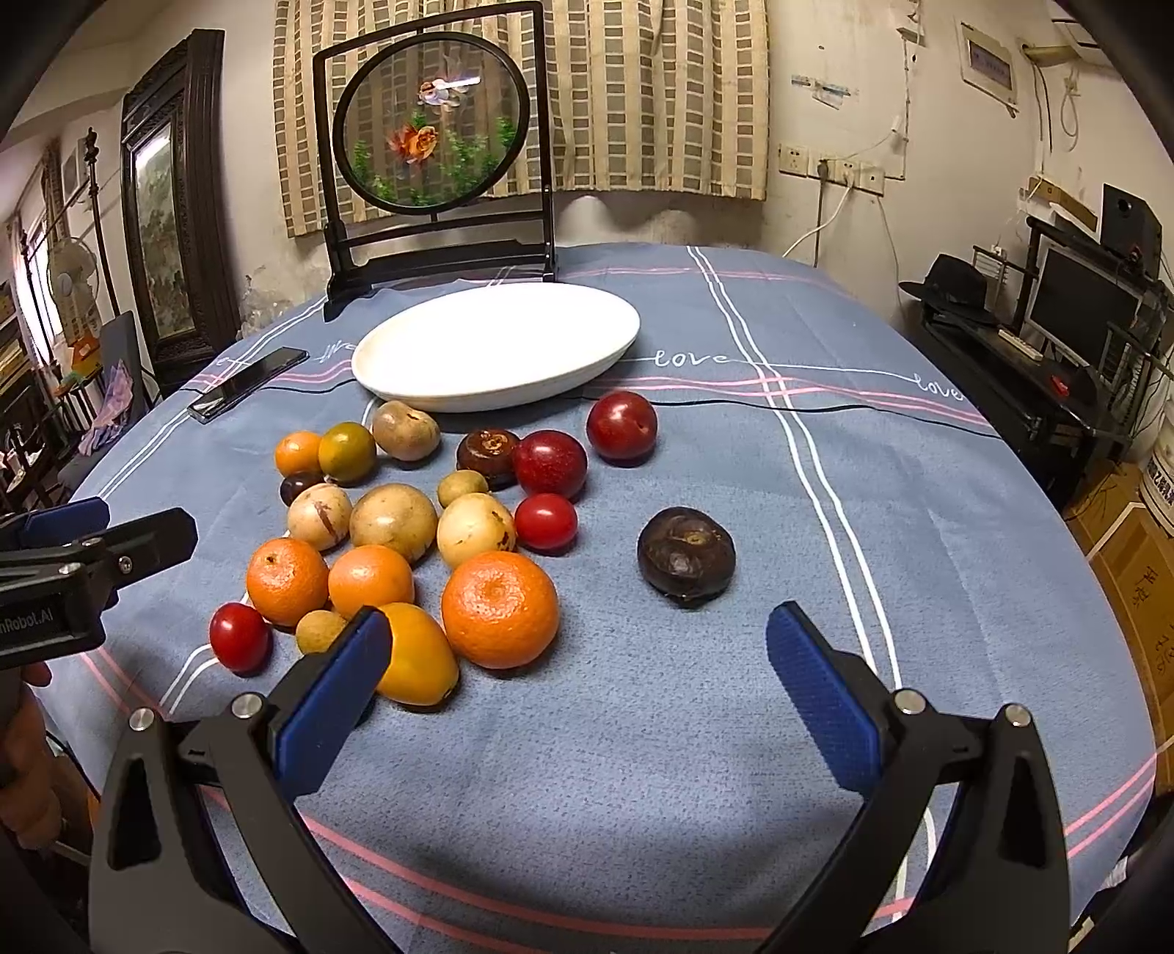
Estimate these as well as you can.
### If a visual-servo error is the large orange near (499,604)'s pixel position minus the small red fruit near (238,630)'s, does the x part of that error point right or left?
right

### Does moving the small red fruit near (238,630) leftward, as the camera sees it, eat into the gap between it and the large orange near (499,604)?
no

